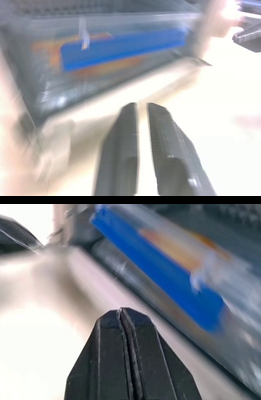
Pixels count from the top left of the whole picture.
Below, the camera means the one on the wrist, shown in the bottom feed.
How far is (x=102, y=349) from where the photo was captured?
67mm

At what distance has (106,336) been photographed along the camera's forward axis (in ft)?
0.23

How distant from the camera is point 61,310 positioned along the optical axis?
0.24m

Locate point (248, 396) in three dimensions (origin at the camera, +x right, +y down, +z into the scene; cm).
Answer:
(6.4, 5.1, 14.8)

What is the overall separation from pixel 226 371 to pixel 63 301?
0.16 m

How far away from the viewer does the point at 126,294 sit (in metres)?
0.22

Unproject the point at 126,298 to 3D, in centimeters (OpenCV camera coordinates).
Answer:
(-0.4, -0.3, 21.4)

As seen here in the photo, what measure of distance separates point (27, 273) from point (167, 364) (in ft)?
0.83

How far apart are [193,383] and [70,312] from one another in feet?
0.62

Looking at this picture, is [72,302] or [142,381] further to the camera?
[72,302]

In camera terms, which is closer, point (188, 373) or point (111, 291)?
point (188, 373)

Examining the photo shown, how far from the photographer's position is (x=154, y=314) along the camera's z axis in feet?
0.66

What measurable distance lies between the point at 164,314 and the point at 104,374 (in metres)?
0.14

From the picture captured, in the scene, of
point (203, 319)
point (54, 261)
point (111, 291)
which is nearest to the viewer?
point (203, 319)

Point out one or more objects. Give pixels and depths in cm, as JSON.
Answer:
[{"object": "container", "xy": [163, 258], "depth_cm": 16.3}]

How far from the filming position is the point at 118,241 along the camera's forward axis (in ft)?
0.65

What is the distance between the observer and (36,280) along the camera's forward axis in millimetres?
273

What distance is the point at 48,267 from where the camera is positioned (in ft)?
0.97
